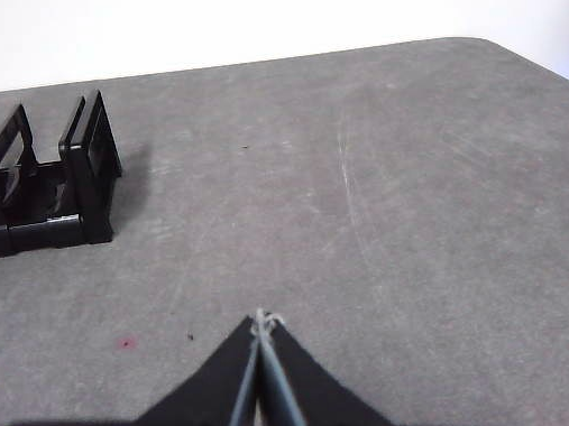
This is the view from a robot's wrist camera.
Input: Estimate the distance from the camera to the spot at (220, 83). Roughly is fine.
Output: around 674 mm
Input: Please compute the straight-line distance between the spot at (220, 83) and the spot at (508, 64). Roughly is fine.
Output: around 368 mm
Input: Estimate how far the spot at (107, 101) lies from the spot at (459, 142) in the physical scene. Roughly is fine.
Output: around 427 mm
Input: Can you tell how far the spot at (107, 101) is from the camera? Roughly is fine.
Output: around 642 mm
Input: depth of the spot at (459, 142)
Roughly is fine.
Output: around 477 mm
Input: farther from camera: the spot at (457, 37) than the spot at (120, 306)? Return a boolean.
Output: true
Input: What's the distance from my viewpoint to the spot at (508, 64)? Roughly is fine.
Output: around 660 mm
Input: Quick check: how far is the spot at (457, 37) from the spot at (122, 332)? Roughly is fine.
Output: around 671 mm
